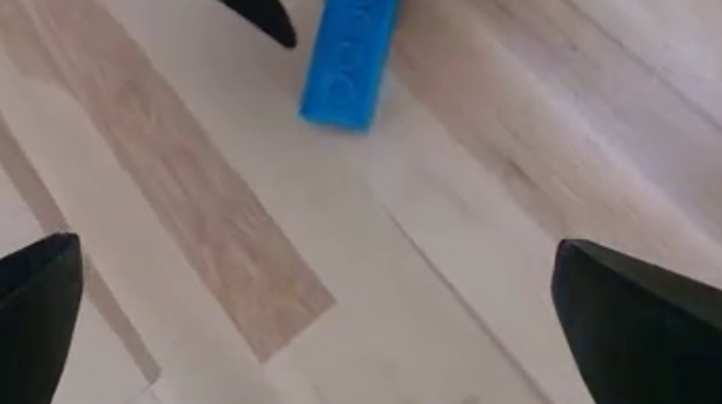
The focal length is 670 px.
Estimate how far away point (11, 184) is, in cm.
37.9
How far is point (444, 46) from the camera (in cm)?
30.9
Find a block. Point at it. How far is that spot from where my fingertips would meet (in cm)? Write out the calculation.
Where the fingertips would meet: pixel (327, 265), depth ≈ 10.9 cm
Block: pixel (349, 27), depth ≈ 31.0 cm
Ahead = object depth - fingertip depth = 31.0 - 10.9 = 20.1 cm
Right of the fingertips ≈ 3.0 cm
Down from the fingertips ≈ -7.5 cm
Distance = √(ahead² + right² + down²) = √(20.1² + 3.0² + (-7.5)²) = 21.7 cm
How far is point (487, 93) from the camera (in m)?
0.298
